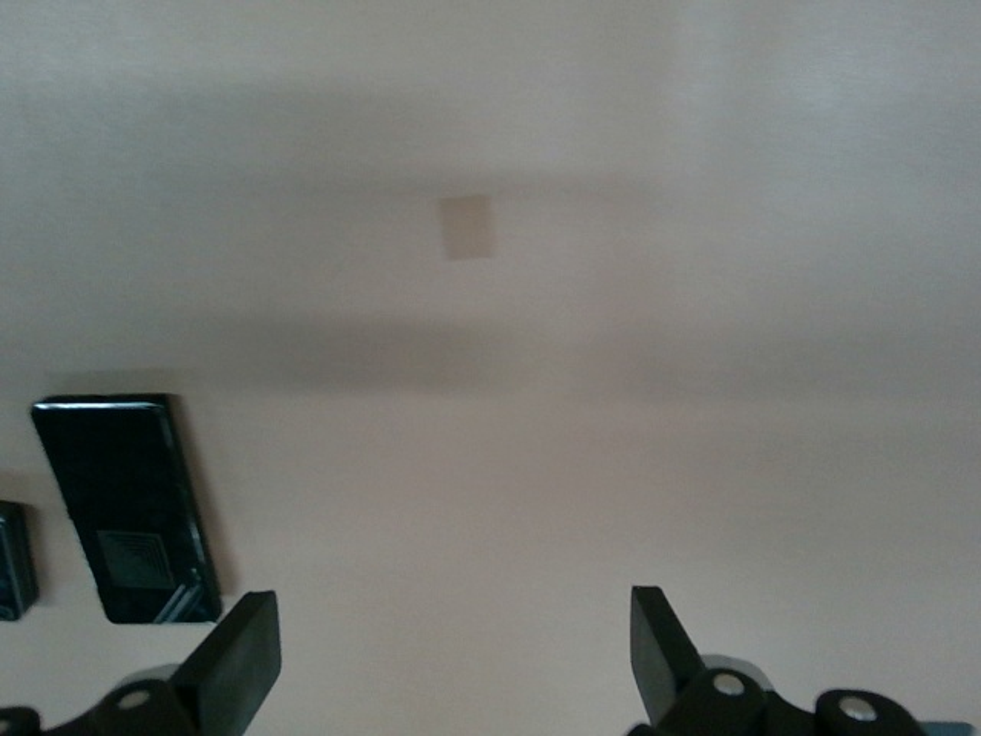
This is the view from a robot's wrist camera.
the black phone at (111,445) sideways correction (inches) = left 7.9
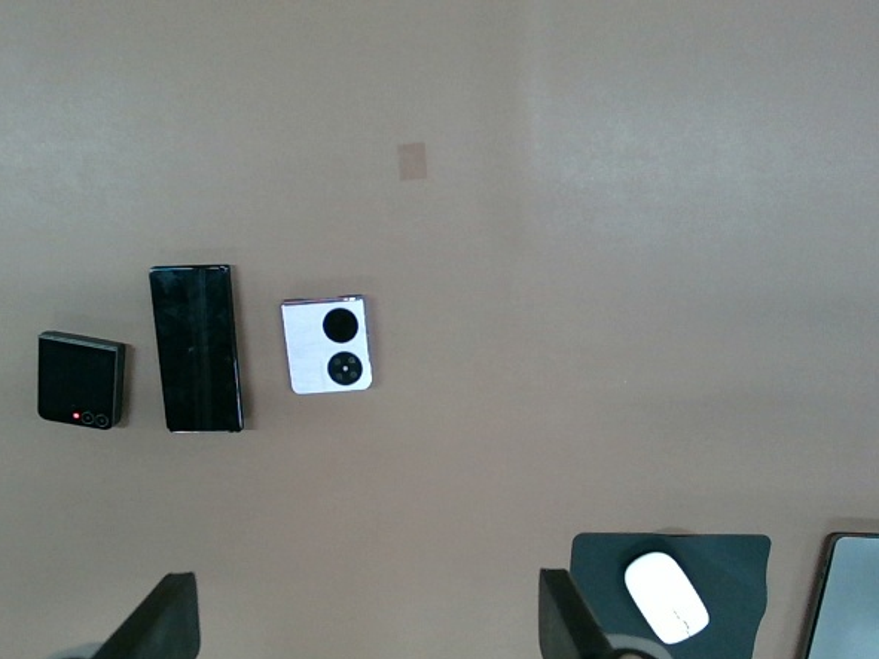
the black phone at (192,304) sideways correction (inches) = left 7.2
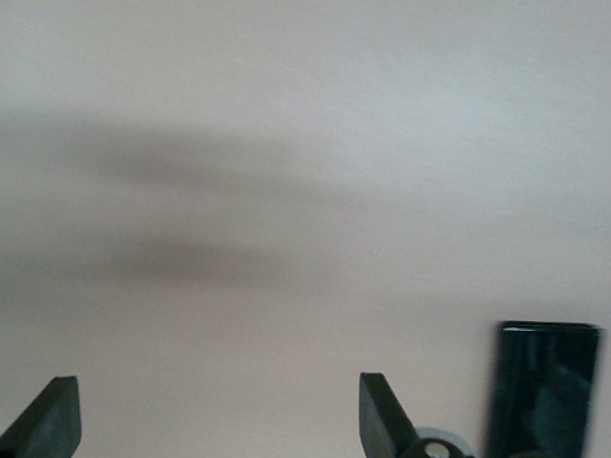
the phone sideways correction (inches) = right 8.8
